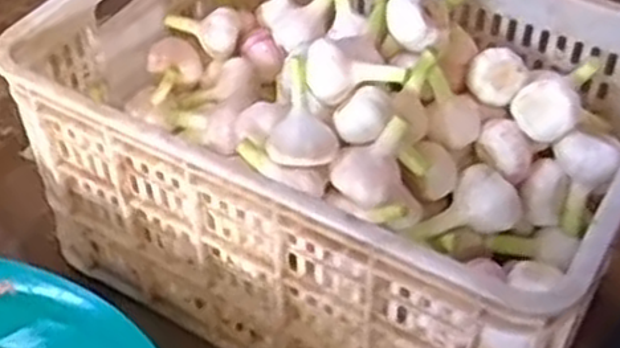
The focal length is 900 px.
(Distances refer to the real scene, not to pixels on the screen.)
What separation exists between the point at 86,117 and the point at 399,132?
0.26 metres

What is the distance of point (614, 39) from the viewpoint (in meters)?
0.82

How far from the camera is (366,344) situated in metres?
0.76

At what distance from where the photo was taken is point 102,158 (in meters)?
0.79

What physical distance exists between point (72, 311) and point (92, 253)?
203 millimetres

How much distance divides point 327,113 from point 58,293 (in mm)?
277

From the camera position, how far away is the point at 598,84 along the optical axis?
86.7 cm

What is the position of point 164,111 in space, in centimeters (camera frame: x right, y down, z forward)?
(-15.2, -6.5, 92.8)

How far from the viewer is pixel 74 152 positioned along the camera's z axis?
81.2 cm

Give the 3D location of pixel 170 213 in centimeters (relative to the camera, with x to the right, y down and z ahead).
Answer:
(-12.4, 3.4, 79.3)

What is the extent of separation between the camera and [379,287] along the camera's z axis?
69.4 cm

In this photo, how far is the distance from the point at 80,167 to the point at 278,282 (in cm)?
22.0

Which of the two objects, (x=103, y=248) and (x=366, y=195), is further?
(x=103, y=248)

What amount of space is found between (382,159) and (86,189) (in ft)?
0.92

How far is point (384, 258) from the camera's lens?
2.104ft

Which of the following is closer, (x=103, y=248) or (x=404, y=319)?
(x=404, y=319)

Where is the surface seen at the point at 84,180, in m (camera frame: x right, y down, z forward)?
(-0.210, 0.006, 0.831)

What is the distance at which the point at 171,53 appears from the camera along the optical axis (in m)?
0.95

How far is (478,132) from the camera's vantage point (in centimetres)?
85.8

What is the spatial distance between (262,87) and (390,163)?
21.9 cm
